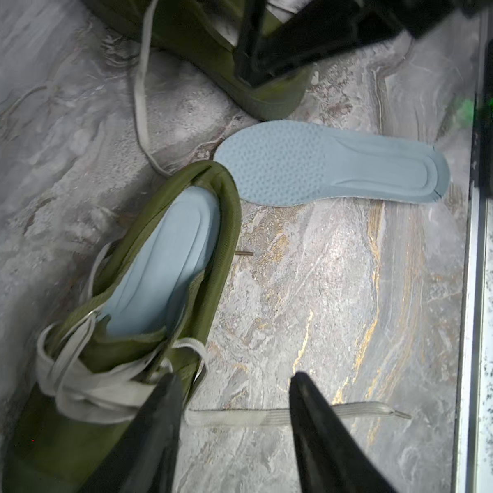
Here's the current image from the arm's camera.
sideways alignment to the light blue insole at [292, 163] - 54 mm right
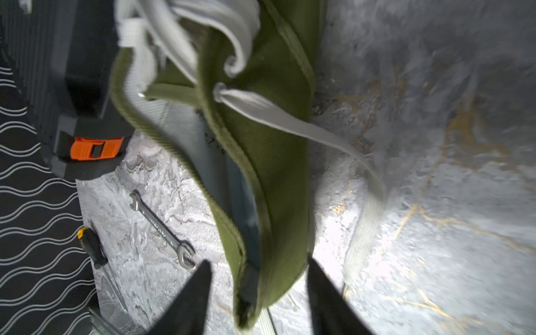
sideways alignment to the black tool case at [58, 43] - 212 mm left
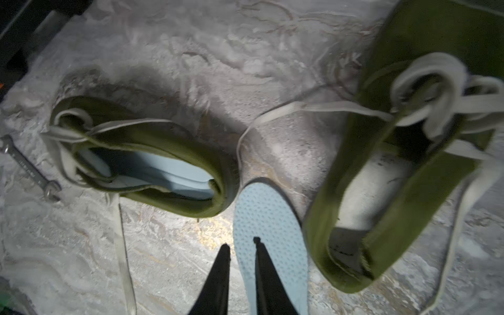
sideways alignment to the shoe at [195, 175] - 58 mm left
